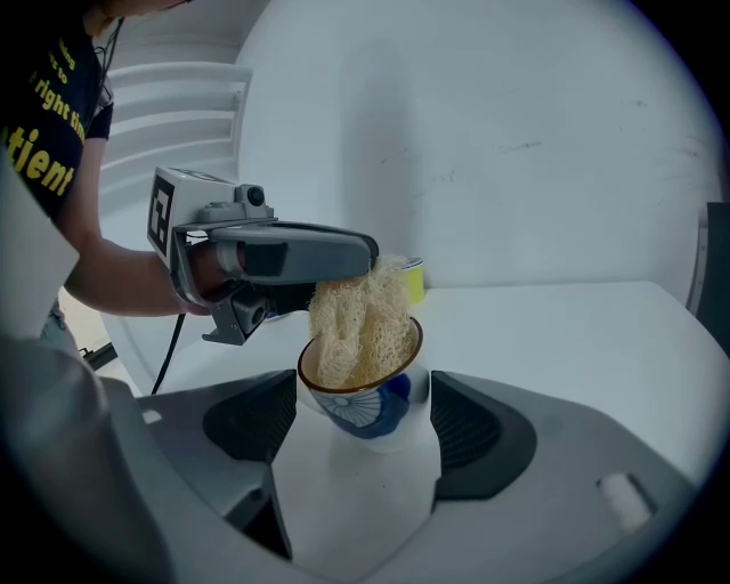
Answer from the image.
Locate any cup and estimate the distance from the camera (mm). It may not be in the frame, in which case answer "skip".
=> [368, 412], 78 millimeters
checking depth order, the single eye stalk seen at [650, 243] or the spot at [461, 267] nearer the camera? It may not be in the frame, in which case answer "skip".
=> skip
